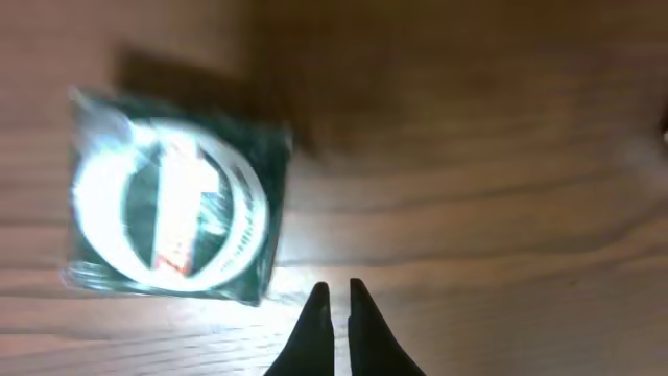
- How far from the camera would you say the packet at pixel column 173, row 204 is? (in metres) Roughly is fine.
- 0.10 m.
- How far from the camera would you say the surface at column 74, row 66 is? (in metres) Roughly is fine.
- 0.11 m.
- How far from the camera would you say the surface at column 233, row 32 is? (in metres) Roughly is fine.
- 0.12 m.
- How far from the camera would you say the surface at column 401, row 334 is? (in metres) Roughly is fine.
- 0.16 m.
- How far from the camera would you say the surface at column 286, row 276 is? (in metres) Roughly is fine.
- 0.15 m.
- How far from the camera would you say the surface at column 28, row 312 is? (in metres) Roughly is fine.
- 0.14 m.
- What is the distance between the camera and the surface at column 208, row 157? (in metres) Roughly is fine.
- 0.10 m.
